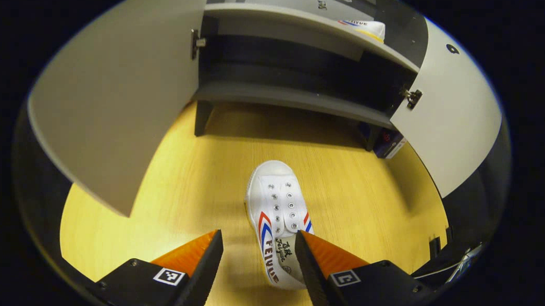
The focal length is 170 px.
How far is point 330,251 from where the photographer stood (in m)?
0.101

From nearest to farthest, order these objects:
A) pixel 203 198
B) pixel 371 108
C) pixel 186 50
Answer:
pixel 186 50 < pixel 203 198 < pixel 371 108

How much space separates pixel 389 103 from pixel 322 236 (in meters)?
0.390

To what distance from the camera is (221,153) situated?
32.1 centimetres

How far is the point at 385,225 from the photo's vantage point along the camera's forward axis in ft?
0.887

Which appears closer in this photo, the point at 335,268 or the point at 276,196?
the point at 335,268

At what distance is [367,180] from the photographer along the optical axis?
0.352 m

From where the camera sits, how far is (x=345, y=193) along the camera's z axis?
0.309 m

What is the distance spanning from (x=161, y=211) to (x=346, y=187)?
0.356 meters

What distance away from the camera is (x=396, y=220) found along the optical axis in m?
0.287

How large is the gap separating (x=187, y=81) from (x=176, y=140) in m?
0.164

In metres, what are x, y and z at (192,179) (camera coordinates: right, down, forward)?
(-0.141, 0.051, 0.266)

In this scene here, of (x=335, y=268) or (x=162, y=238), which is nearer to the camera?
(x=335, y=268)

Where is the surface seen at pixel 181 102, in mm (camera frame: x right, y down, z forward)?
(-130, -86, 206)

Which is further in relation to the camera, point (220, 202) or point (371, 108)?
point (371, 108)

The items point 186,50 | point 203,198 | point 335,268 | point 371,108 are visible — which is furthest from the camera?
point 371,108

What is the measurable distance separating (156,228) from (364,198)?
404mm

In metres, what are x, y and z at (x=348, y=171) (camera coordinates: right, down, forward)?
(0.177, 0.046, 0.357)

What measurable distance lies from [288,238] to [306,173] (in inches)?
6.56

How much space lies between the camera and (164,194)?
23.1 cm

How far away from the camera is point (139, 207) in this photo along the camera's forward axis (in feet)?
0.667

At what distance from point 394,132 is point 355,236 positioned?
0.325 metres

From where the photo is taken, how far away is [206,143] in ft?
1.085
